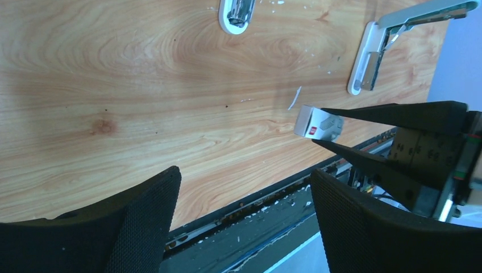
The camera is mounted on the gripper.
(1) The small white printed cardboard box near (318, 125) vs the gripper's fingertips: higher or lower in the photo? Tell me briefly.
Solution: The small white printed cardboard box near (318, 125) is higher in the photo.
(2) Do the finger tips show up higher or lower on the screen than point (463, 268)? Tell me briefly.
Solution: In the picture, the finger tips appear higher than point (463, 268).
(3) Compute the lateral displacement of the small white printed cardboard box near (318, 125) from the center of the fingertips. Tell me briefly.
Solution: I'd say 2.8 inches right.
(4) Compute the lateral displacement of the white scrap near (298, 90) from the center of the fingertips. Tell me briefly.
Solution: I'd say 2.5 inches right.
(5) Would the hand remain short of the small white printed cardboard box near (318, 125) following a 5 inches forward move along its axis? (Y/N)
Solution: N.
